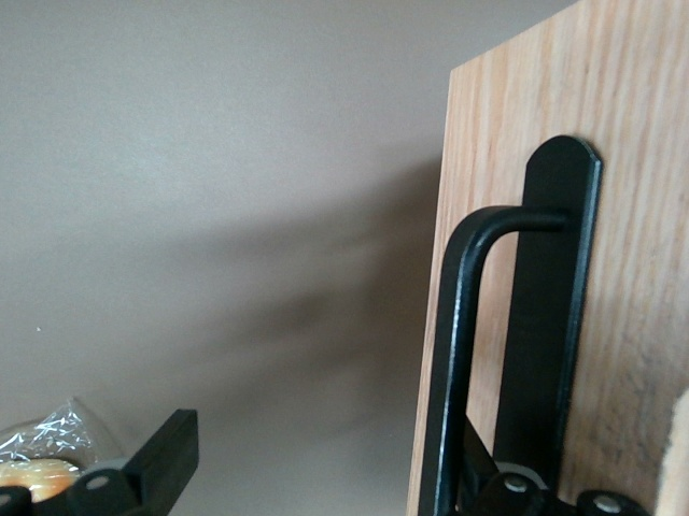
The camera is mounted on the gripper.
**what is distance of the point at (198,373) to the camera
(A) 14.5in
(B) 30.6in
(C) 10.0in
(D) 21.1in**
A

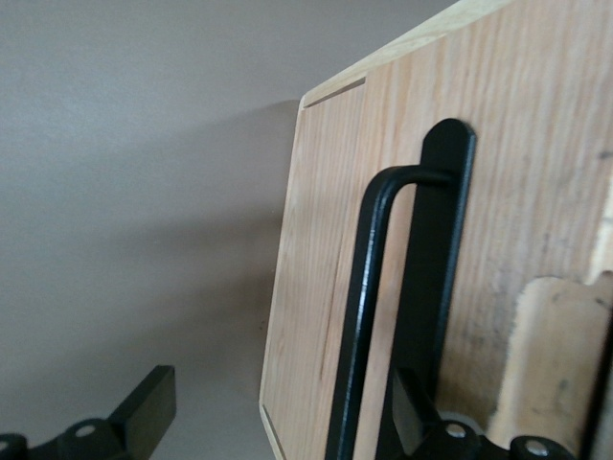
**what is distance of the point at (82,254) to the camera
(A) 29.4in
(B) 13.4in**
B

